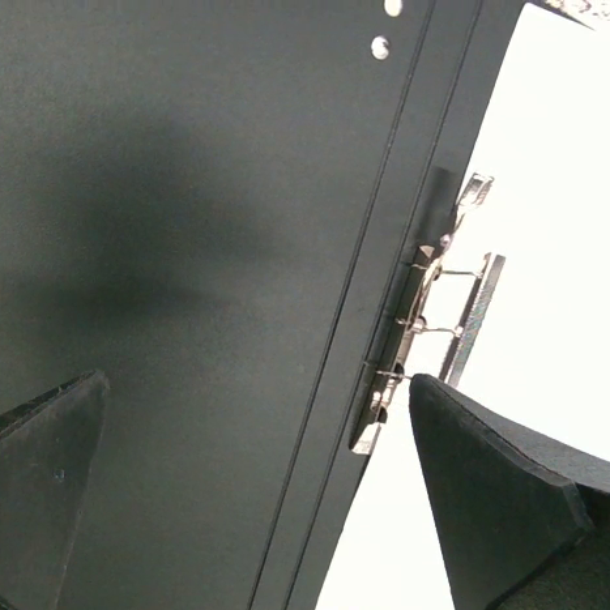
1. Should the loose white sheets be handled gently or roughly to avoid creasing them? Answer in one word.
Gently
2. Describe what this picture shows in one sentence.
An open dark binder with a metal clip mechanism holding white paper is seen from above, with dark gripper fingers at the lower edges.
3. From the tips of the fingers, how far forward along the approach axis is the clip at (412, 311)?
about 0.06 m
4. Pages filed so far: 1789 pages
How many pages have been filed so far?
1789 pages
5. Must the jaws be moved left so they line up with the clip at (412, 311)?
no
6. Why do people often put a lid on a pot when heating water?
A lid traps heat so the water boils faster.
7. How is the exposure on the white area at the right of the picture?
Very bright, overexposed
